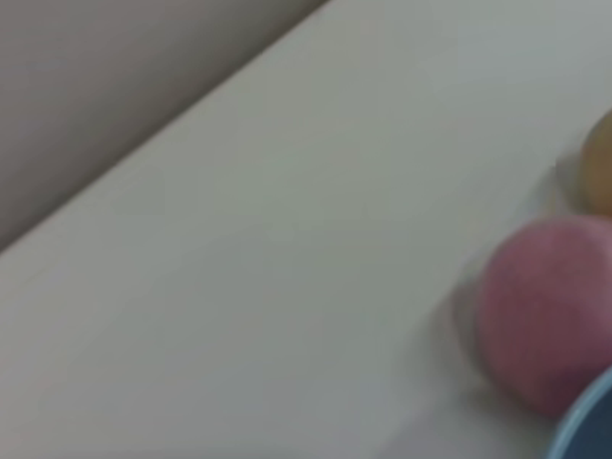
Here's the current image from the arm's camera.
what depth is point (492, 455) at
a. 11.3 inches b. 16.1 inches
a. 11.3 inches
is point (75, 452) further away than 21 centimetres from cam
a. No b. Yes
b. Yes
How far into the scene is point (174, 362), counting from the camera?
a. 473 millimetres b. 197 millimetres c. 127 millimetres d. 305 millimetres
d. 305 millimetres
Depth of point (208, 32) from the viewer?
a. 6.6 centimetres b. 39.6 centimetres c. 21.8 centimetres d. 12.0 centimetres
b. 39.6 centimetres
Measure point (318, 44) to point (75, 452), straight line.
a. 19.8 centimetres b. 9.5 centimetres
a. 19.8 centimetres
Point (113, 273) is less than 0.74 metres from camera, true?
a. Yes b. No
a. Yes
